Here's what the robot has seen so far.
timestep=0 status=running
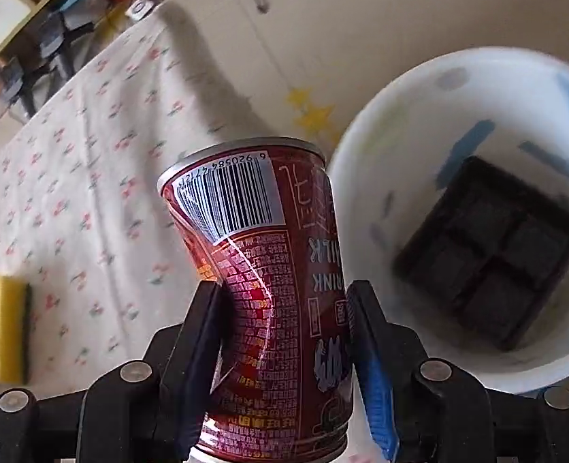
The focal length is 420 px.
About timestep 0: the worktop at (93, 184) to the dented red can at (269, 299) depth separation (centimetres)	19.7
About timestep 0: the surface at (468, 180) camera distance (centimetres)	31.1
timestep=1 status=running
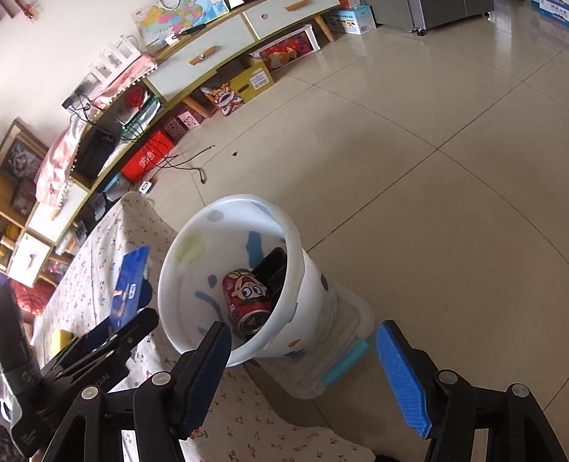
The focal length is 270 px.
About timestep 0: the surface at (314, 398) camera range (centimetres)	9.1
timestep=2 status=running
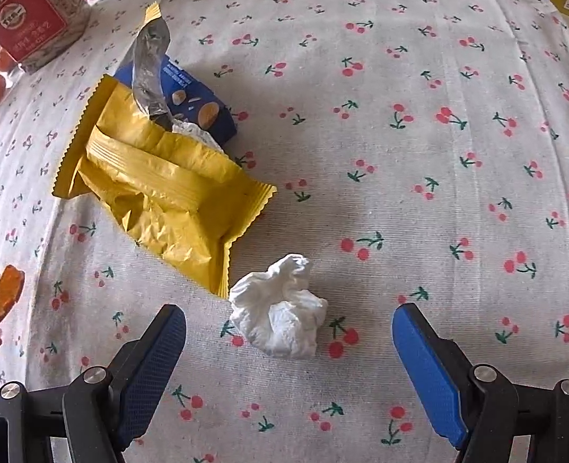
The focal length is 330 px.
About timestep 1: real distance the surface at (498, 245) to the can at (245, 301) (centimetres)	49.1
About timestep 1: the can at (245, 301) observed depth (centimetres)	32.1
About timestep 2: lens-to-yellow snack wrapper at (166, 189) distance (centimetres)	13.2
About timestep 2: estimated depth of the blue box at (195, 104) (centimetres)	15.3
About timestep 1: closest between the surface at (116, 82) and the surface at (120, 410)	surface at (120, 410)
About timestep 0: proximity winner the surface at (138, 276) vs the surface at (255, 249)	surface at (255, 249)
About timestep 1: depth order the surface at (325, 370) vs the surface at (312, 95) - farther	surface at (312, 95)
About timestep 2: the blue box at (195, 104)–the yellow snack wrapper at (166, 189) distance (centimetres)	5.1
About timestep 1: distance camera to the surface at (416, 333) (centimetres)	41.2
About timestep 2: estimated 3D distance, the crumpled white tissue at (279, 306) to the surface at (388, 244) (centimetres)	5.6
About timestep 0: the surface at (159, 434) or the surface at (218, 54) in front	surface at (159, 434)
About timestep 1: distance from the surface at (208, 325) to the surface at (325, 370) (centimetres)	17.6
